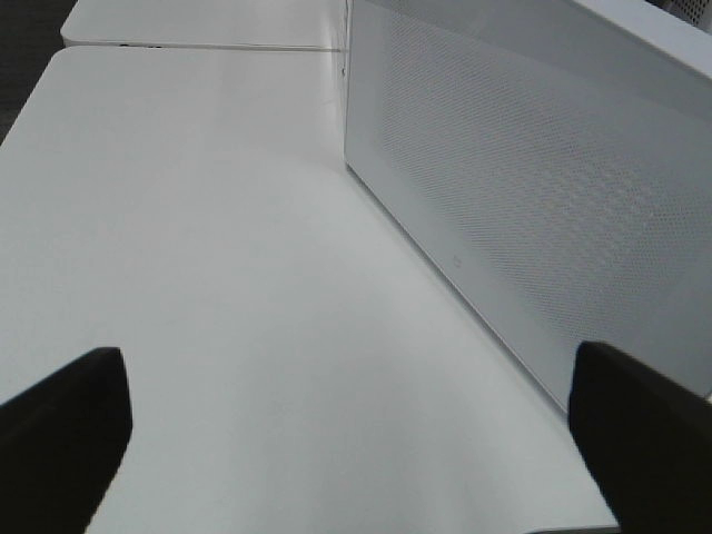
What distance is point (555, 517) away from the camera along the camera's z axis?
333 millimetres

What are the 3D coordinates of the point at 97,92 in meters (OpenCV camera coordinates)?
(-0.281, -0.164, 0.606)

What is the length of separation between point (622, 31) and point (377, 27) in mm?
201

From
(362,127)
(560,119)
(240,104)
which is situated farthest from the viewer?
(240,104)

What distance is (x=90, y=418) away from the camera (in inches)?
4.06

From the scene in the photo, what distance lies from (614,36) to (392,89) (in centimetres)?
19.3

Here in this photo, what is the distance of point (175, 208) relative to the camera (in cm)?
49.3

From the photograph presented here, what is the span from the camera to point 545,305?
0.351 m

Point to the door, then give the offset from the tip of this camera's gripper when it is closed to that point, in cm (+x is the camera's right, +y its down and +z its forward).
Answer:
(523,213), offset (10.4, -5.0, 21.8)

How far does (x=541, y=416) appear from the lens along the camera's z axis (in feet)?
1.228

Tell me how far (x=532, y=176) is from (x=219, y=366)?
246mm

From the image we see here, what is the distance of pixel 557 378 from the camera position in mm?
371

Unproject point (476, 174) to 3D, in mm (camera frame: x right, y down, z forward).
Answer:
(81, -45, 364)

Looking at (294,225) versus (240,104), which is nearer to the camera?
(294,225)

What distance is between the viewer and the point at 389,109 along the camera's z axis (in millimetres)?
428

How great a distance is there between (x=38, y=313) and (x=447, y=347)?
1.004ft

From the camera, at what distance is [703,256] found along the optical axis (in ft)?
0.809

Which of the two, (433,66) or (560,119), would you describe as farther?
(433,66)
